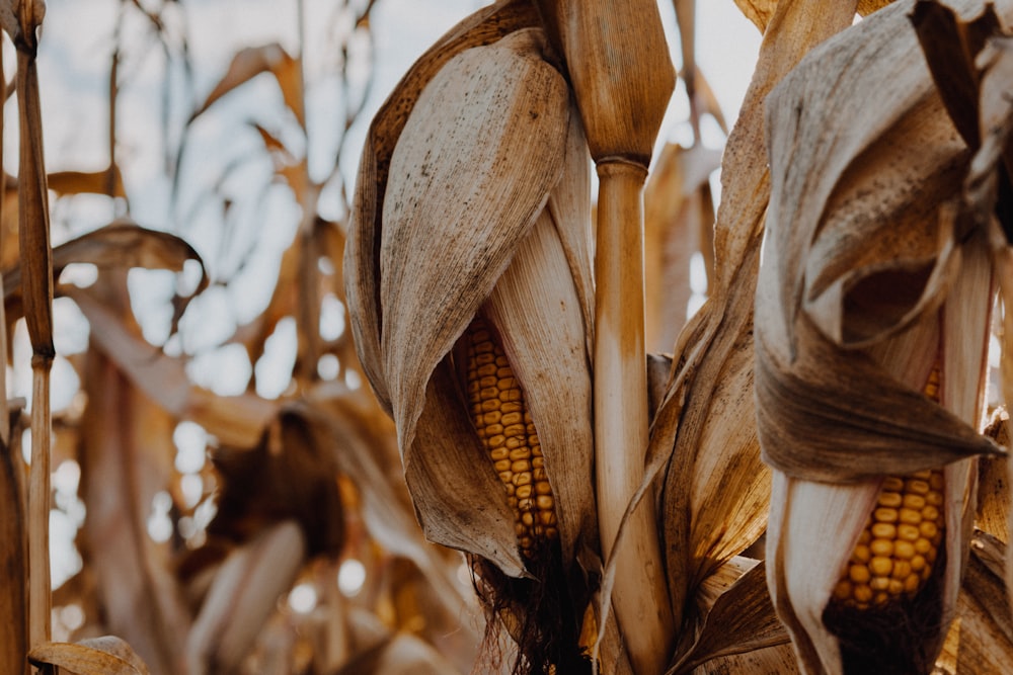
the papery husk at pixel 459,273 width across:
9.6 cm
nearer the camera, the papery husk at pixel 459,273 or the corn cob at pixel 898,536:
the corn cob
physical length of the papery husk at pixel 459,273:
20.5 cm
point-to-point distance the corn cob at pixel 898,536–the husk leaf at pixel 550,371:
17.2 cm
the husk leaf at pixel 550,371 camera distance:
71.0 cm
